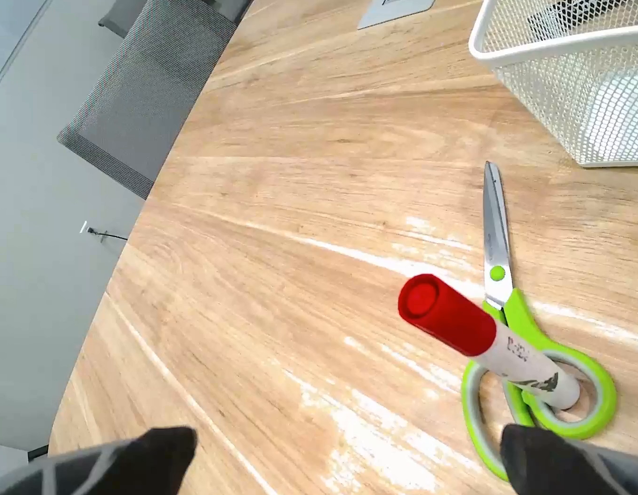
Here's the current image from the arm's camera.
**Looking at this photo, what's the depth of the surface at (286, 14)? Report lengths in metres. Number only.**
0.790

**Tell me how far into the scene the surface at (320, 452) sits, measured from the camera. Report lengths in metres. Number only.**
0.311

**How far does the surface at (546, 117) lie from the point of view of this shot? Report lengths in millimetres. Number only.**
229

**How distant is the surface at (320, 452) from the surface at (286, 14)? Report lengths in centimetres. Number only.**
72.2

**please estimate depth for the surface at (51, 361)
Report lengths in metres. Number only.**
2.434

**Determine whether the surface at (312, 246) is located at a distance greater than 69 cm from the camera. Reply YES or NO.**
NO

